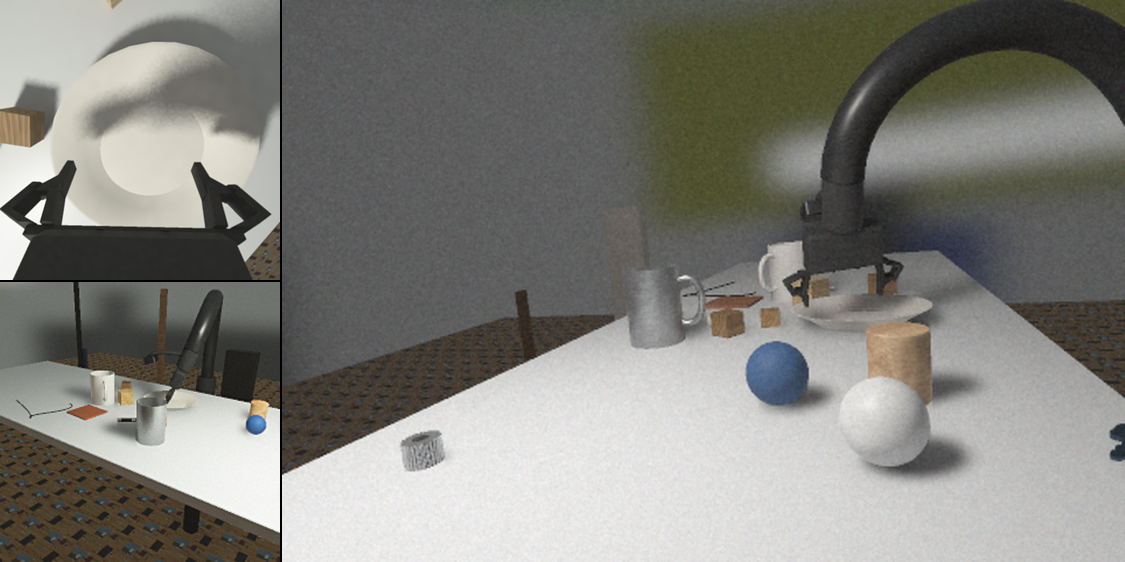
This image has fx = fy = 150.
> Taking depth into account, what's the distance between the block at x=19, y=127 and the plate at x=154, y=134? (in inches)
Approximately 4.9 inches
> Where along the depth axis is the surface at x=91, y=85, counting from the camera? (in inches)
Approximately 4.8 inches
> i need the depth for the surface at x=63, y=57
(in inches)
Approximately 5.1 inches
